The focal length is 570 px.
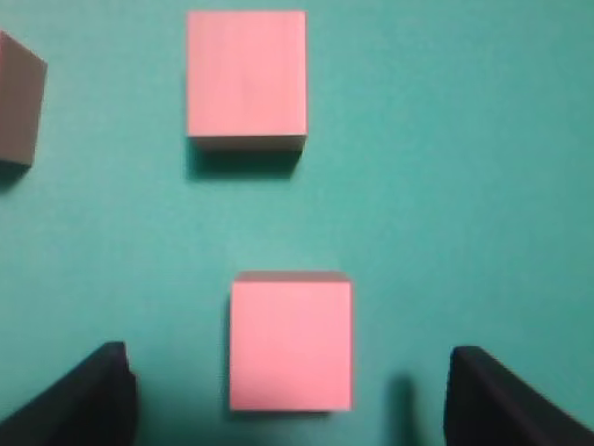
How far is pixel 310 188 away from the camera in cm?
17.1

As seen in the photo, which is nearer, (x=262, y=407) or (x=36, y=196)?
(x=262, y=407)

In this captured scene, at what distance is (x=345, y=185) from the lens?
0.172m

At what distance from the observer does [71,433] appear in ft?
0.287

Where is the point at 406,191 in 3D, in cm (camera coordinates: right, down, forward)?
(3.4, -1.0, 17.4)

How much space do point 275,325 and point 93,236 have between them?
0.066 metres

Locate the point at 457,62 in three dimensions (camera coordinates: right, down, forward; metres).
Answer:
(0.050, -0.050, 0.177)

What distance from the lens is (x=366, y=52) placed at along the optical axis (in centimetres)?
17.6

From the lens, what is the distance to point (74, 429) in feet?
0.292

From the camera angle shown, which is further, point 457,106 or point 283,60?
point 457,106

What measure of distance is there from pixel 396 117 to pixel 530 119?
0.041 meters

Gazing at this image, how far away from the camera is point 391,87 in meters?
0.175

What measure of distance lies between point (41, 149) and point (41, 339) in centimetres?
5.6

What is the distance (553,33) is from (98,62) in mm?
140

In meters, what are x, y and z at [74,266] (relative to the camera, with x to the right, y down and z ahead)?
(-0.066, 0.013, 0.169)

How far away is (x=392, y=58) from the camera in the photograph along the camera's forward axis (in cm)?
17.6

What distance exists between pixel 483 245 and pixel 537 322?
0.093 feet

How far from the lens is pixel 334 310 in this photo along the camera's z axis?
138 mm

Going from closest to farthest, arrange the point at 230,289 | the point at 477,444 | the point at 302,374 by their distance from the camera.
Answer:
the point at 477,444, the point at 302,374, the point at 230,289

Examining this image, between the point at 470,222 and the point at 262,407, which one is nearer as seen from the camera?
the point at 262,407

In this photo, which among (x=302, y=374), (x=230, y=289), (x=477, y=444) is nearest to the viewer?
(x=477, y=444)

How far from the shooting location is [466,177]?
0.175 metres

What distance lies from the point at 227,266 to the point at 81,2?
9.1 centimetres
